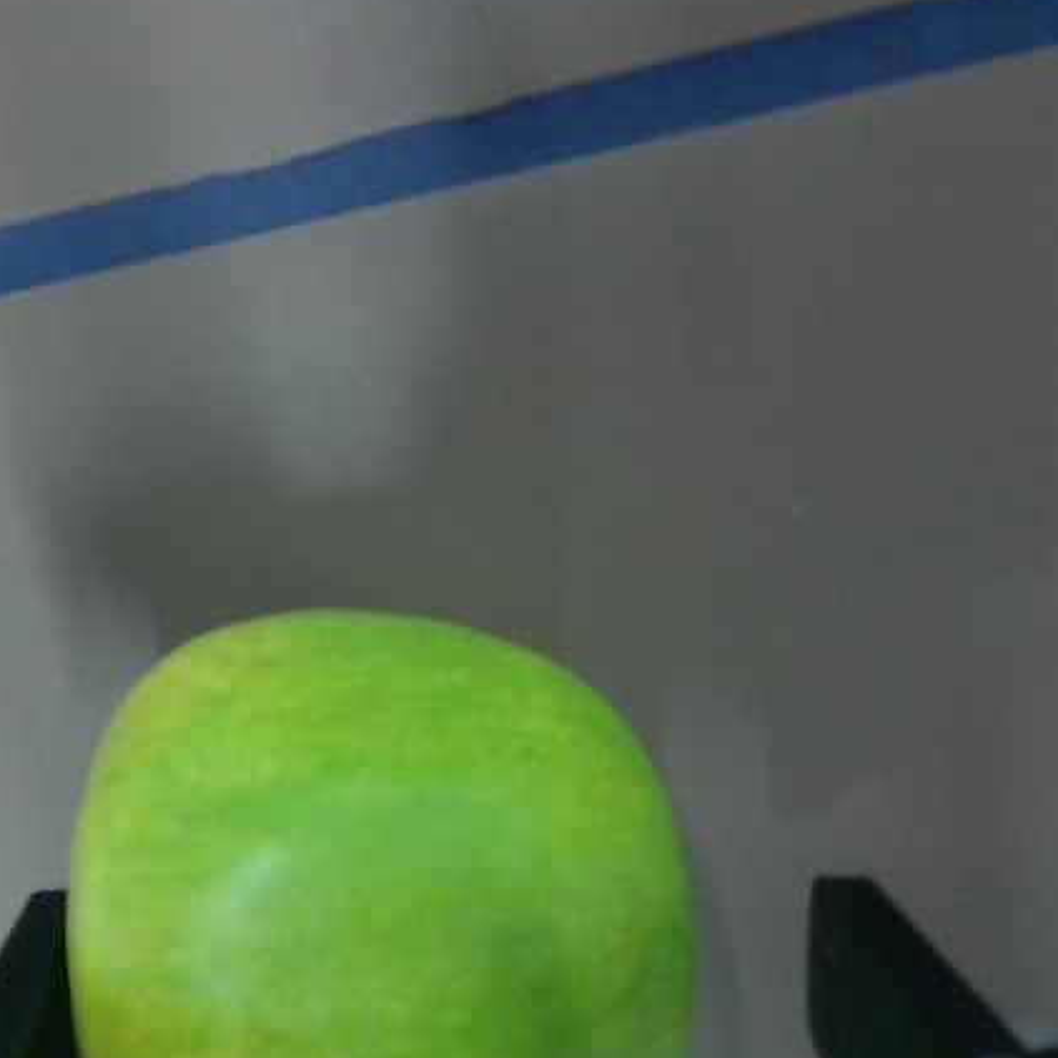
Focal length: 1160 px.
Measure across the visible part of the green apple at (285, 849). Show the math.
Actual span ≈ 8.3 cm
Opposite edges: (73, 849), (678, 849)
Span in pixels = 678 - 73 = 605 px
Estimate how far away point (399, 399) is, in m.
0.172
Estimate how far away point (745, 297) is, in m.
0.163
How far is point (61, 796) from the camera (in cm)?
19.2
